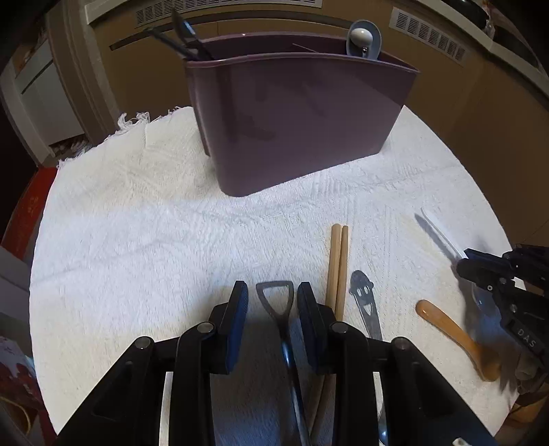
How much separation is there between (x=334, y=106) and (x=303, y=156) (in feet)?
0.15

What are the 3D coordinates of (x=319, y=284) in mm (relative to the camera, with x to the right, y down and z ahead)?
(30, 32, 131)

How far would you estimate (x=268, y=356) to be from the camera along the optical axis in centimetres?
10.8

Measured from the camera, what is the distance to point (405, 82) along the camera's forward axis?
114 millimetres

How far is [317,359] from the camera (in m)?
0.07

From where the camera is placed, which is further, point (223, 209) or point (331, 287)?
point (223, 209)

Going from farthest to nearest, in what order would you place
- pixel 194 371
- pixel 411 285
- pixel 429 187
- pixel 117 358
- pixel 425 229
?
1. pixel 429 187
2. pixel 425 229
3. pixel 411 285
4. pixel 117 358
5. pixel 194 371

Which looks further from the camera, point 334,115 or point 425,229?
point 425,229

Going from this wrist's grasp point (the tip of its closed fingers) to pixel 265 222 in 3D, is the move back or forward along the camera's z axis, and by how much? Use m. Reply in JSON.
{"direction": "forward", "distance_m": 0.019}

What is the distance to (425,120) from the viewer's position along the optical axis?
517 millimetres

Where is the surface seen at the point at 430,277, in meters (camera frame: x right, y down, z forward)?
(0.127, 0.036, 0.134)

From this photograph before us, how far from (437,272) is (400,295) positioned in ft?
0.16

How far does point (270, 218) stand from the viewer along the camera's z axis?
0.496 feet

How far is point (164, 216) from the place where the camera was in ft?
0.49

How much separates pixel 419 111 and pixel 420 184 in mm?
598

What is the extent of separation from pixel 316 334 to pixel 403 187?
171 mm

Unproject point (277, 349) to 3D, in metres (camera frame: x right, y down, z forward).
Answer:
(0.003, 0.068, 0.111)

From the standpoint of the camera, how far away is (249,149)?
122 millimetres

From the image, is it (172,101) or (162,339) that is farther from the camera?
(172,101)

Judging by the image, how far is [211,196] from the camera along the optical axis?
0.16 m

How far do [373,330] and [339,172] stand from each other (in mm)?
133

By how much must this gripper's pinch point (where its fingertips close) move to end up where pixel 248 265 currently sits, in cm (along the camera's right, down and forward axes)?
(-1.6, -1.5, 0.4)

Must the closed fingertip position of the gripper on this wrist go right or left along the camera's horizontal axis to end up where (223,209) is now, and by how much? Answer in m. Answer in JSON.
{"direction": "left", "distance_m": 0.037}

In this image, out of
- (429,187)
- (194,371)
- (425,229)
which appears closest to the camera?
(194,371)

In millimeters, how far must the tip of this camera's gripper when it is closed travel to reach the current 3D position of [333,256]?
46

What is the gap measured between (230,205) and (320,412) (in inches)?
6.14

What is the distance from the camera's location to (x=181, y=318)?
0.379 ft
